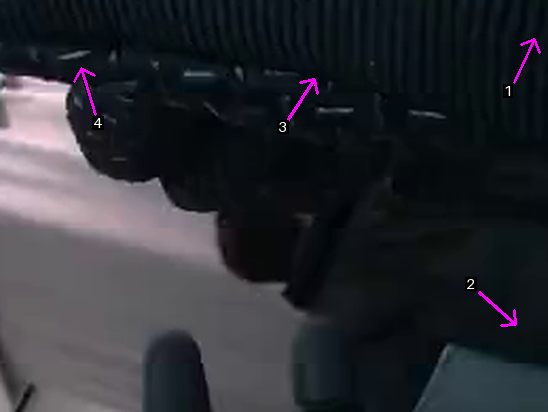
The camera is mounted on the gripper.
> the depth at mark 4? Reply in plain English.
I'd say 8.0 cm.
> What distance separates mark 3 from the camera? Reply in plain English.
The depth is 7.1 cm.
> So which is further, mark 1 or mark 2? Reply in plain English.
The more distant is mark 2.
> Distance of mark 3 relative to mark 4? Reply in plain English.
About 2.3 cm.
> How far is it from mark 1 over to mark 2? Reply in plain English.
About 83.0 cm, straight-line.
